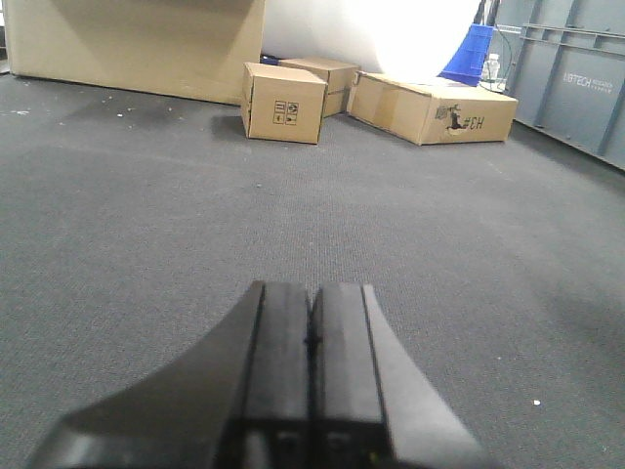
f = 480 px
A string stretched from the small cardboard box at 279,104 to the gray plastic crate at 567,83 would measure six hundred seventy-two millimetres.
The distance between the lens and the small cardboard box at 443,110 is eight hundred seventy millimetres.
